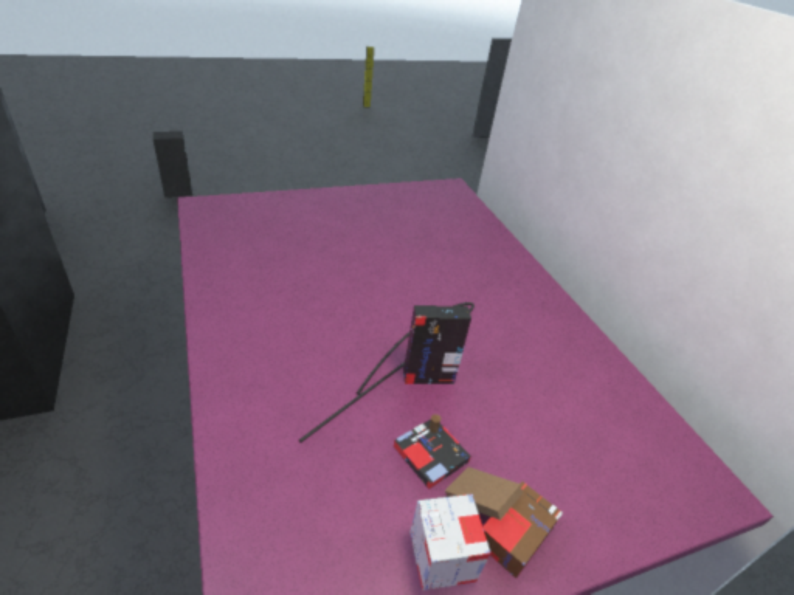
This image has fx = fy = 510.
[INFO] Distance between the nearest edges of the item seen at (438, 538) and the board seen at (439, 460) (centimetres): 5.6
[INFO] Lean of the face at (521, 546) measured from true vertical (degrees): 90
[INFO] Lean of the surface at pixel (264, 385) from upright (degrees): 90
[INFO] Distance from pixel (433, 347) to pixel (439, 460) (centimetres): 17.7
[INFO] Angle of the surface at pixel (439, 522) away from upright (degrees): 90
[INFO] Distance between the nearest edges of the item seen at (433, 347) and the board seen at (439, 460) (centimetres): 8.1
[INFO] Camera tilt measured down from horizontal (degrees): 39
